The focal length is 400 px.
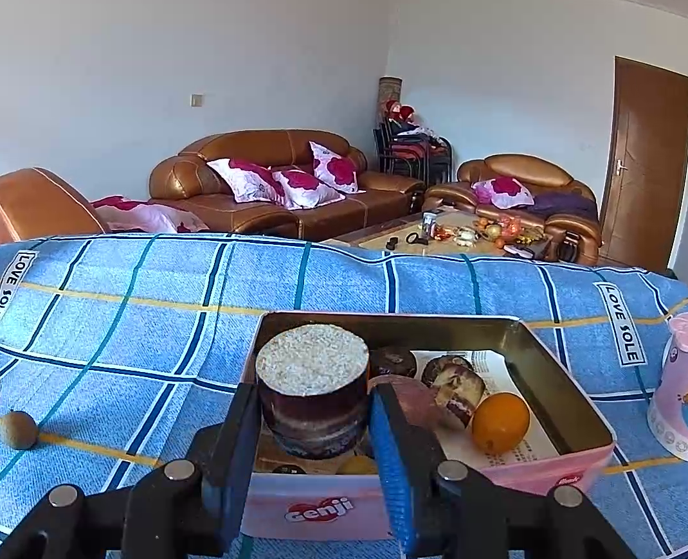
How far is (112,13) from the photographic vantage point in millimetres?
1687

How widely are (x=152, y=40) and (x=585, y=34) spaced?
12.841ft

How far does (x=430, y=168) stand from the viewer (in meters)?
3.70

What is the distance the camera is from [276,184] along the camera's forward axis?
236.4cm

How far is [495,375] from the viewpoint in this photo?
28.9cm

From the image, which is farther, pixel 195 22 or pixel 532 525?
pixel 195 22

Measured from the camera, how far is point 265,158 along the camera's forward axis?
266.7cm

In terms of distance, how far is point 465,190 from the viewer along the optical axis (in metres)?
3.23

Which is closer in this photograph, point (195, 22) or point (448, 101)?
point (195, 22)

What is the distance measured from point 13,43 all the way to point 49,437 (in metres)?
2.36

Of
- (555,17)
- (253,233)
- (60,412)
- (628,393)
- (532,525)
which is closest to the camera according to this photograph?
(532,525)

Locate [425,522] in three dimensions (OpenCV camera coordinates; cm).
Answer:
(1.6, 4.6, 6.4)

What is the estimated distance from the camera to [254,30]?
8.525ft

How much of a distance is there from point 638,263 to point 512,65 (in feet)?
7.87

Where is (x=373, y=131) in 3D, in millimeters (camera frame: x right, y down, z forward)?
(345, -1617, 4110)

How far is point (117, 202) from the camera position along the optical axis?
1.57 meters

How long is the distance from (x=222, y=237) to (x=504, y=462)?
0.31m

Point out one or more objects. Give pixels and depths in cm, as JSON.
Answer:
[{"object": "pink tin box", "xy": [307, 512], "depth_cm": 14.7}]
